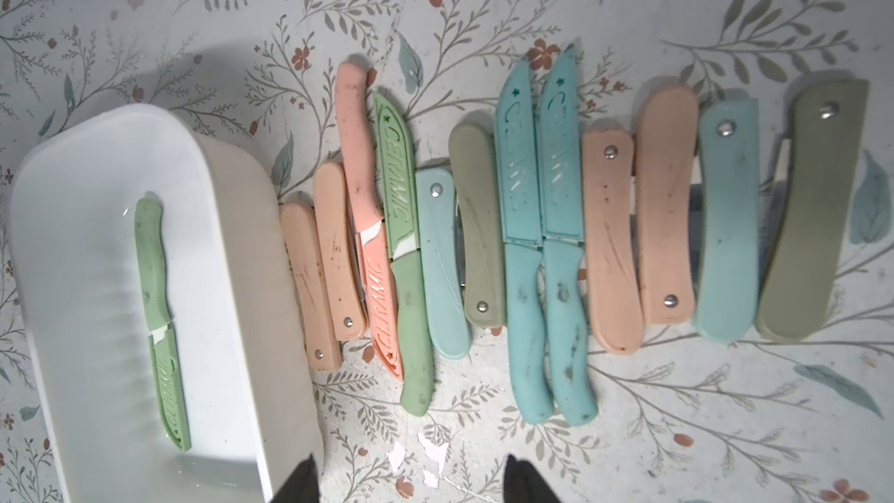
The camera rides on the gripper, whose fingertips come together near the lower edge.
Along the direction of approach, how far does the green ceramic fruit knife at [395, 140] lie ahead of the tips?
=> 15.6 cm or so.
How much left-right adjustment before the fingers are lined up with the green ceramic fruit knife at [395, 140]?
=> It comes to 1.5 cm left.
